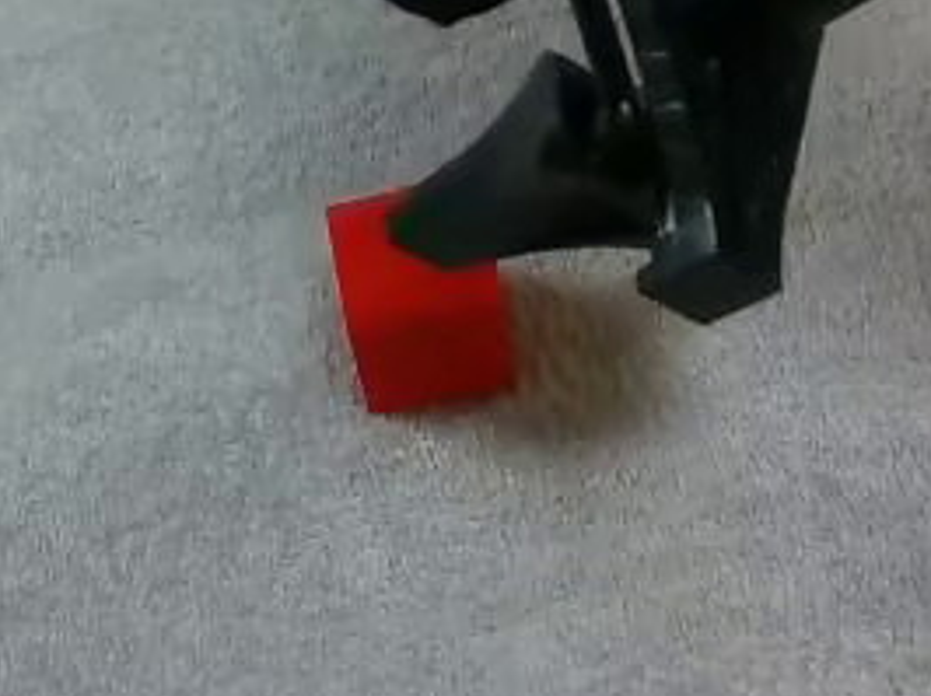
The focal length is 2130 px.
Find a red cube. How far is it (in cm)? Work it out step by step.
Location: (432, 330)
Endpoints: (343, 313), (501, 282)
Apparent span = √((501 - 343)² + (313 - 282)²) = 161 px
Actual span ≈ 3.8 cm
Distance from the camera = focal length · actual span / apparent span = 2130 · 3.8 / 161 = 50.3 cm
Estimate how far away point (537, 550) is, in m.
0.51
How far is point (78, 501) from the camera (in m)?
0.54
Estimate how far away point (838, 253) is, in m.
0.54
